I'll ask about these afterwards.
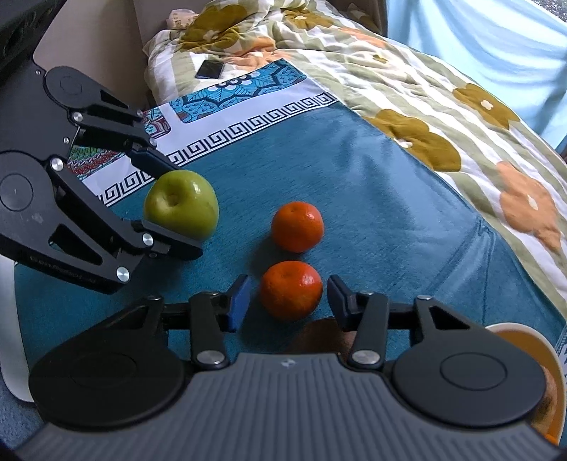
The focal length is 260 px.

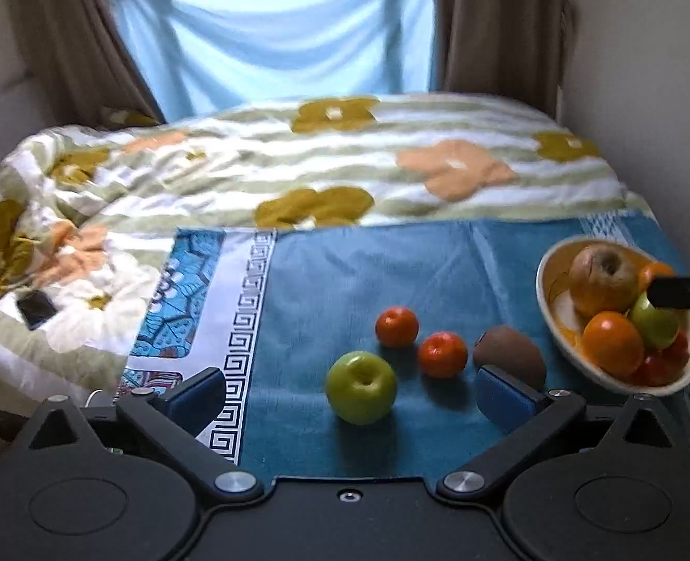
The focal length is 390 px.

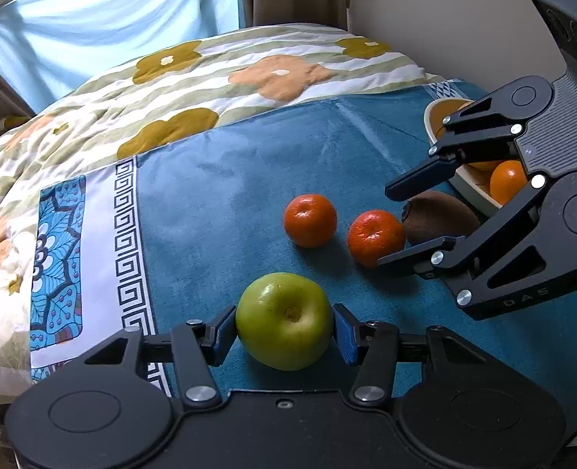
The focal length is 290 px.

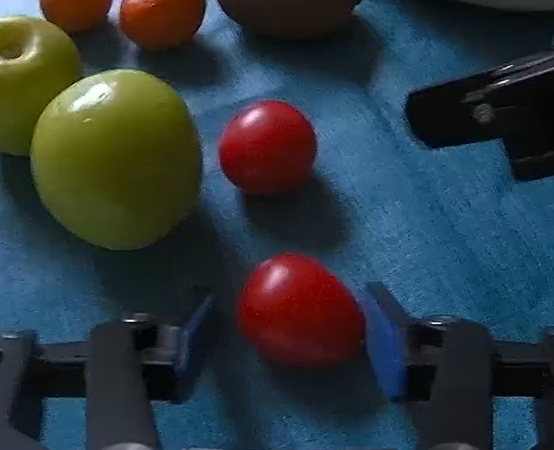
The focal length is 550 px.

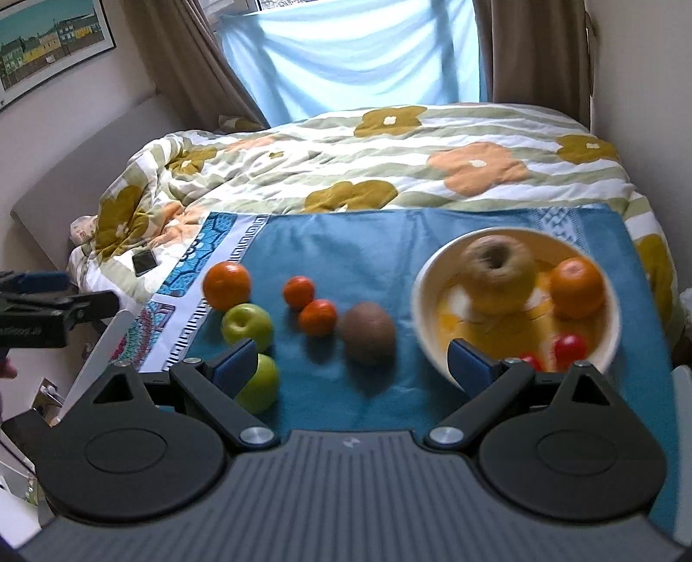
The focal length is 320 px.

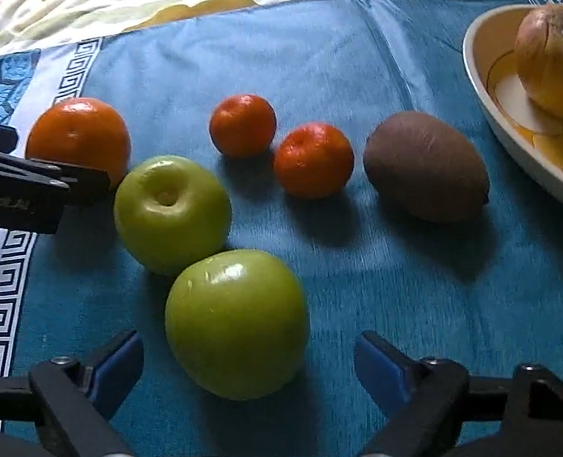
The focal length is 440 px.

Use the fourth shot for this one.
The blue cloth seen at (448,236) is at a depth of 18.5 cm.
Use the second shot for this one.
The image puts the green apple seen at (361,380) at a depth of 26.4 cm.
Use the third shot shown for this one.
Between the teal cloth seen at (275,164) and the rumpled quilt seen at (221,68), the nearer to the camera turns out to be the teal cloth.
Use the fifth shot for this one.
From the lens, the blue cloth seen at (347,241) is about 42.4 cm away.
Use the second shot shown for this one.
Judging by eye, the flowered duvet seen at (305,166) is 96.1 cm from the camera.
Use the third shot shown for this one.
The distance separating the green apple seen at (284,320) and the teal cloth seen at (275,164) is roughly 16.4 cm.
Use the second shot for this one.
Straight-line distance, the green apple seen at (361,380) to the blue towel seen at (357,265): 17.2 cm.
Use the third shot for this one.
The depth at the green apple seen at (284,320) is 12.8 cm.
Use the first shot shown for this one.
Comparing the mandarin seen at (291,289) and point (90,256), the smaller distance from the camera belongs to point (90,256).
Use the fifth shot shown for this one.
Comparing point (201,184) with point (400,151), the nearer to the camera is point (400,151).
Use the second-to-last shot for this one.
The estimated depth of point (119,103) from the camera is 121.4 cm.
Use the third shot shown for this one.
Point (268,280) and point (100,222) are 19.1 cm apart.
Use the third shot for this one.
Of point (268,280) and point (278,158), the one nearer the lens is point (268,280).
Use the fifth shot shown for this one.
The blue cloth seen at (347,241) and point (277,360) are 18.3 cm apart.
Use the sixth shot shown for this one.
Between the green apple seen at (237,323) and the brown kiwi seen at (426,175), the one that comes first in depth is the green apple.
